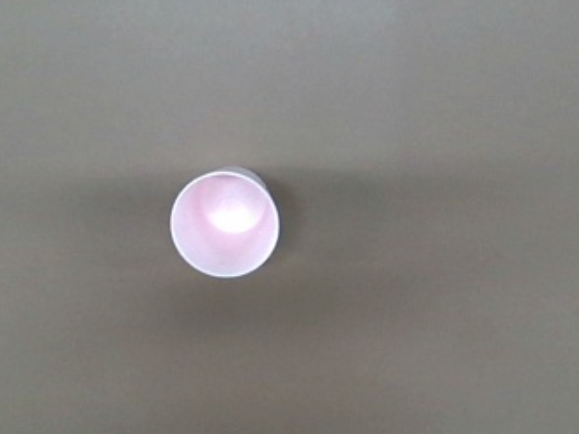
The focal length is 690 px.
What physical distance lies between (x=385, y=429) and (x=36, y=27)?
44.4 cm

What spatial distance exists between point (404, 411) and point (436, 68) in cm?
29.5

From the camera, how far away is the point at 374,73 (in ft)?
1.760

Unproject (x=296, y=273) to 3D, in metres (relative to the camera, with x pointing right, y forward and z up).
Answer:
(0.006, 0.574, -0.047)

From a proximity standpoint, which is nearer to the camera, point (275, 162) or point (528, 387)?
point (275, 162)

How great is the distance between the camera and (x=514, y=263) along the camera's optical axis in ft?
1.881

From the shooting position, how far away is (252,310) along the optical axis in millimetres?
581

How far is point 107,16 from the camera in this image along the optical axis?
0.524m

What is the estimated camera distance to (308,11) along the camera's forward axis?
0.525 metres

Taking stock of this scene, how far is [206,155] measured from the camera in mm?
550

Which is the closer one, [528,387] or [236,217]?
[236,217]

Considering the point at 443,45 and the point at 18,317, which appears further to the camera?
the point at 18,317

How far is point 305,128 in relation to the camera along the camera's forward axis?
21.49 inches

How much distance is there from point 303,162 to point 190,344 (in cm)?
18.4

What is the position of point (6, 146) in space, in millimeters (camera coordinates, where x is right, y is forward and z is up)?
(-228, 546, 57)

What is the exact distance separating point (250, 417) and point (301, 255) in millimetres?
154

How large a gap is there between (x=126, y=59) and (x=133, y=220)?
0.129 m

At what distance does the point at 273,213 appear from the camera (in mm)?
505

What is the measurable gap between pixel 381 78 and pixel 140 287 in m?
0.261

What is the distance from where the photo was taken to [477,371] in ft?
1.953

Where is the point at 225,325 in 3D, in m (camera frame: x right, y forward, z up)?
(-0.054, 0.584, -0.092)
